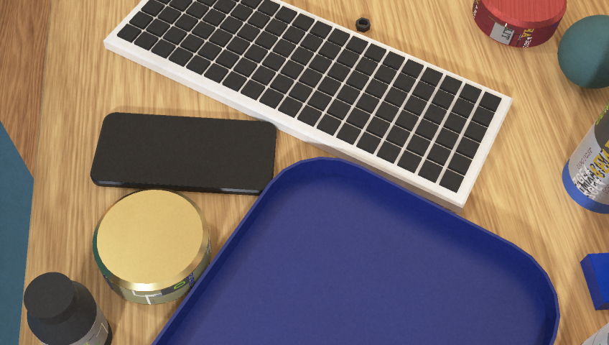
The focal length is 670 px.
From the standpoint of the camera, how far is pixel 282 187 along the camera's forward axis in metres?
0.557

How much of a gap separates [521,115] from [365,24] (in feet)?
0.571

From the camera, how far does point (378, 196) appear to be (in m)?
0.556

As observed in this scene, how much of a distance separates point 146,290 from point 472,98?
326mm

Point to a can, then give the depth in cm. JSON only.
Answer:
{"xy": [152, 246], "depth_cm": 48.8}

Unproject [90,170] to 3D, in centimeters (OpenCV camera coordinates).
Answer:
(-17.6, -0.1, 55.2)

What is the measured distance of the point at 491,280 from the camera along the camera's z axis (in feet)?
1.710

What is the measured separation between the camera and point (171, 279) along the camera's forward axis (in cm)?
47.6

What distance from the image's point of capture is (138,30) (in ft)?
2.041

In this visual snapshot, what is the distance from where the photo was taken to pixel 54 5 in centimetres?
65.7

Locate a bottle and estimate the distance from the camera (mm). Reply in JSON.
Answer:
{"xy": [64, 312], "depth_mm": 407}

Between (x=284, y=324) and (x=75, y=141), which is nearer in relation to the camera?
(x=284, y=324)

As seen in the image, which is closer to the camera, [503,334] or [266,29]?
[503,334]

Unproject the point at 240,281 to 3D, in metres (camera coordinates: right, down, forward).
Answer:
(-0.049, 0.083, 0.511)

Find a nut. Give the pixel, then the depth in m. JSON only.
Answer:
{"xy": [364, 22], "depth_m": 0.660}

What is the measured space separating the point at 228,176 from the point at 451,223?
7.31 inches

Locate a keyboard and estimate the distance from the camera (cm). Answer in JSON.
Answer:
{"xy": [324, 88], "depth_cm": 59.6}

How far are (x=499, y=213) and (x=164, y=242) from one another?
0.274 m

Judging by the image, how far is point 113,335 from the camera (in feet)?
1.600

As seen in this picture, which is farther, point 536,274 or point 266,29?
point 266,29

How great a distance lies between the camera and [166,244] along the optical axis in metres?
0.490
